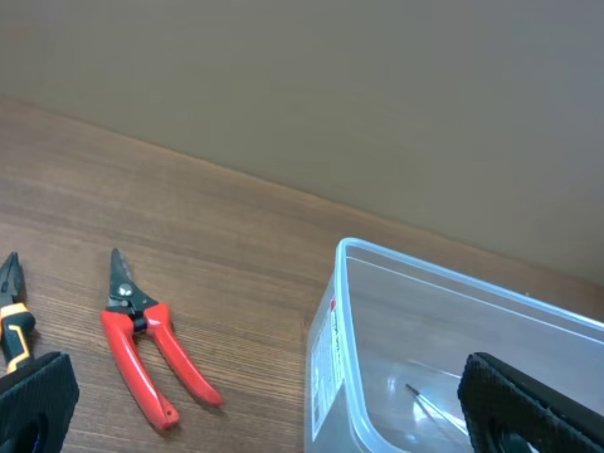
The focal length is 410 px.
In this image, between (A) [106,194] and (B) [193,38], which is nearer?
(A) [106,194]

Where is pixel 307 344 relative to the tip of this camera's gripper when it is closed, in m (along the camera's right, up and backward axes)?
(0.012, -0.069, -0.266)

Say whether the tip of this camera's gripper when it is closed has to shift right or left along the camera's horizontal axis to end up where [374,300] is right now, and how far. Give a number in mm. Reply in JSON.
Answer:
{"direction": "right", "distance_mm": 68}

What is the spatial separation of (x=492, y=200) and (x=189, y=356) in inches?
21.54

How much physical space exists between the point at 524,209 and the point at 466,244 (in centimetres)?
10.2

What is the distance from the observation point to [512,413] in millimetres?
79

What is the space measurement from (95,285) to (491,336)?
0.341m

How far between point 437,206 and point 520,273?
0.171 m

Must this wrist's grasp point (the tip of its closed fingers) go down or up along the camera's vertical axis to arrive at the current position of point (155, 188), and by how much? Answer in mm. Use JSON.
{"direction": "up", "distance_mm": 81}

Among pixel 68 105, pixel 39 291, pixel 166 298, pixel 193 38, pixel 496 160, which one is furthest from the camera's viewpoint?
pixel 496 160

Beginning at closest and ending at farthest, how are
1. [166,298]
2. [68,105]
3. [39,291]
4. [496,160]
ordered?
[39,291] < [166,298] < [68,105] < [496,160]

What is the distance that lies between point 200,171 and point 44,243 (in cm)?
26.4

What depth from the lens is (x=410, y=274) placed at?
0.339m

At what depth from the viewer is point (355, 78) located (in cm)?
56.4

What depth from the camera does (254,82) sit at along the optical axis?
0.563 meters

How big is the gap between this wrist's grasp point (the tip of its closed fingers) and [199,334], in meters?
0.246

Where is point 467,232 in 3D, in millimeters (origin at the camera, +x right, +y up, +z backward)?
(271, -9, -693)

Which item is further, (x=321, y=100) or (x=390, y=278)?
(x=321, y=100)

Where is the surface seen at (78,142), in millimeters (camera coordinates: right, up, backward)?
(-296, 111, -519)

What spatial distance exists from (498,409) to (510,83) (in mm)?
594

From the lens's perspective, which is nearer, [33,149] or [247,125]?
[33,149]

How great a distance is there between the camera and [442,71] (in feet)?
1.845

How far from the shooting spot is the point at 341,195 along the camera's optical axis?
0.654 m

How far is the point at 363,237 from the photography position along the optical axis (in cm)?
58.3

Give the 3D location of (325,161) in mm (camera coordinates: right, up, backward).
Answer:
(34, 98, -624)

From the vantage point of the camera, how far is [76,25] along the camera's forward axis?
518 millimetres

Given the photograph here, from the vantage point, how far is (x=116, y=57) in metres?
0.539
